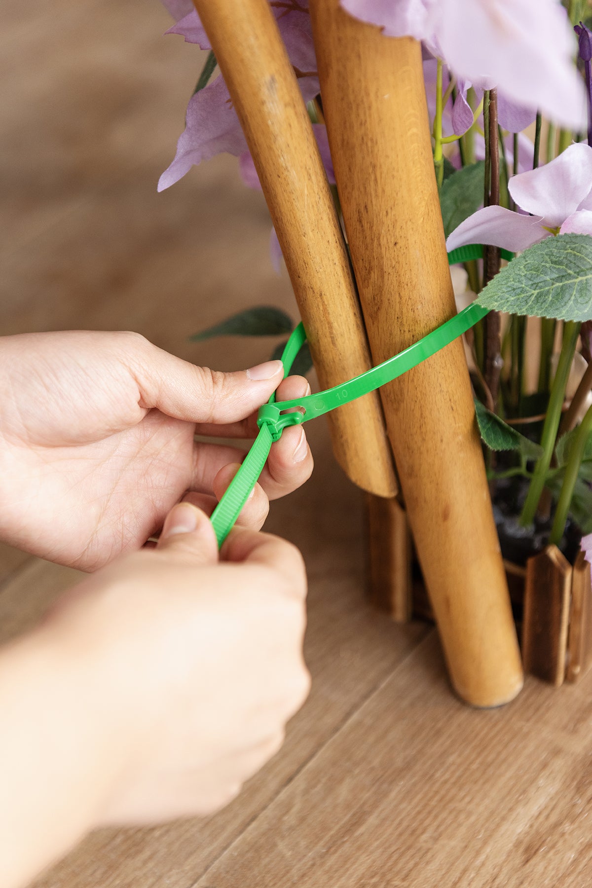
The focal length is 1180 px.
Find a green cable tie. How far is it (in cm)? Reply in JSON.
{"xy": [335, 395], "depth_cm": 47.7}
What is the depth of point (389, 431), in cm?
51.4
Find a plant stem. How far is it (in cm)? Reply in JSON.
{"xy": [488, 249], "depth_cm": 51.0}
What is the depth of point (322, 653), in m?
0.619
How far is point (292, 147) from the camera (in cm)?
44.5
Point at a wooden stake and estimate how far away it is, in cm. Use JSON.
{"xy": [547, 615], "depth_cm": 56.3}
